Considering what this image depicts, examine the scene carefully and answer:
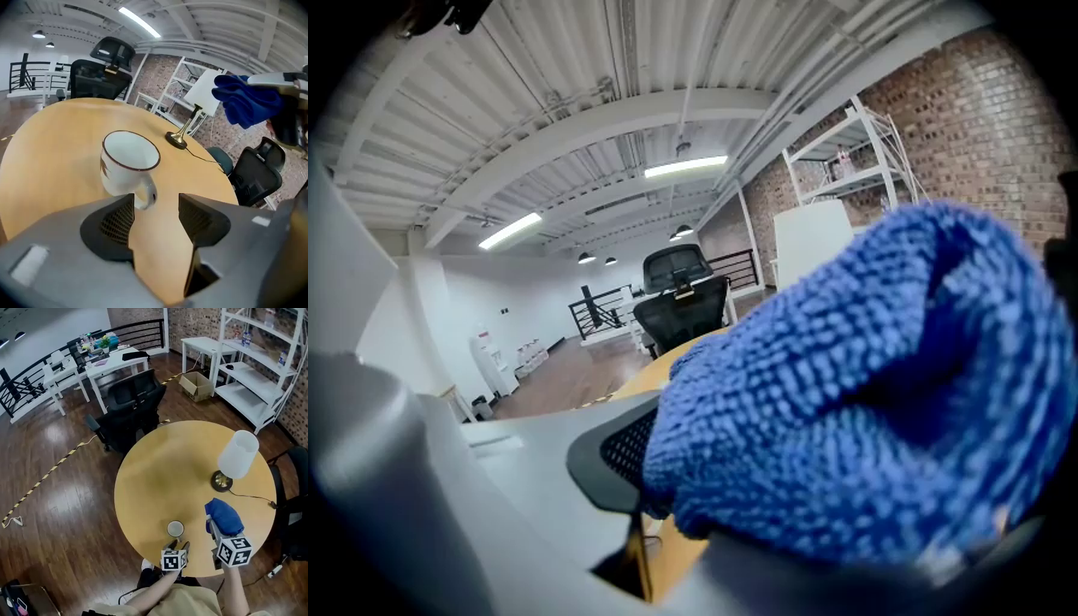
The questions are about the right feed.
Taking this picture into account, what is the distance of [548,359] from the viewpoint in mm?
3297

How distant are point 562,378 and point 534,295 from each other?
8.987 ft

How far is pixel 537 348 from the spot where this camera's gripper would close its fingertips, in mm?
4763

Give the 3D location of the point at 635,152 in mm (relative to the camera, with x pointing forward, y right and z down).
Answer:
(2165, -873, -2222)

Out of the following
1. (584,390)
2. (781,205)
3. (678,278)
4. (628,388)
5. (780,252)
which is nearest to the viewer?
(780,252)

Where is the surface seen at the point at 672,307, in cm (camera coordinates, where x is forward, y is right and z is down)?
(86.6, -11.0, 2.5)

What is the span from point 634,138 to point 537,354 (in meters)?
4.435

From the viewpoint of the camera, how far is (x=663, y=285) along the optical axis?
79.3 centimetres

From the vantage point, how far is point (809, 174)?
181.4 centimetres

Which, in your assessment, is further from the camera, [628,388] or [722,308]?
[722,308]

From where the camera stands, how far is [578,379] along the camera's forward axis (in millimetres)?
2145

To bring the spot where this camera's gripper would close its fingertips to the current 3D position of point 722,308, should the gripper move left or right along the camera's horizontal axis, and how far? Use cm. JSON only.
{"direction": "right", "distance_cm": 16.4}

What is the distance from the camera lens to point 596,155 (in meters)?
1.929

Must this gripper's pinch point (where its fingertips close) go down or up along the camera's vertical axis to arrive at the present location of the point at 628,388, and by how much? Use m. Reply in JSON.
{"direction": "down", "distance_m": 0.244}

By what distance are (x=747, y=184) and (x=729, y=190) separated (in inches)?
24.99

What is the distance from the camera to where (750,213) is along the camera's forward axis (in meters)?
3.472

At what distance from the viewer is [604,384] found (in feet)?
6.225

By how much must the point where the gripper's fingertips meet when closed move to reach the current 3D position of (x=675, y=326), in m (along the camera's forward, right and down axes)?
(0.860, -0.097, 0.078)

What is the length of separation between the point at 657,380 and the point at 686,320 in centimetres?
42.8

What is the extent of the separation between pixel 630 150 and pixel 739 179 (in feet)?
7.343

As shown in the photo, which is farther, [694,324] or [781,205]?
[781,205]

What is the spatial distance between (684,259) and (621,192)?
3104 millimetres

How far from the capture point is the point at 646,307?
2.726 ft

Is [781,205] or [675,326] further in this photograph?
[781,205]

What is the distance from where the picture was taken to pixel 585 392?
70.67 inches

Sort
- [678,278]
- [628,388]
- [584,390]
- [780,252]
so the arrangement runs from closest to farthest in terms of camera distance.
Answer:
[780,252], [628,388], [678,278], [584,390]

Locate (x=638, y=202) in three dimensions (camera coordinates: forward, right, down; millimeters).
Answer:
(3395, -1171, -2061)
